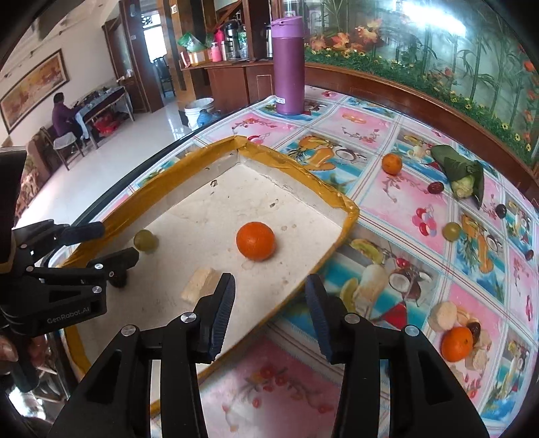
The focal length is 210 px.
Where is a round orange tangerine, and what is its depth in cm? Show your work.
Location: (255, 238)
Opposite edges: (236, 241), (275, 241)
Span in pixels = 275 − 236 = 39 px
Actual span ≈ 3.4 cm
Depth = focal length × actual span ÷ span in pixels = 210 × 3.4 ÷ 39 = 18.3 cm
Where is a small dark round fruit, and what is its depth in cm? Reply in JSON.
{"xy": [435, 187], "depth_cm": 22.5}
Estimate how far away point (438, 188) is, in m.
0.223
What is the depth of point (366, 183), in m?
0.250
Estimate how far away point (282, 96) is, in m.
0.367
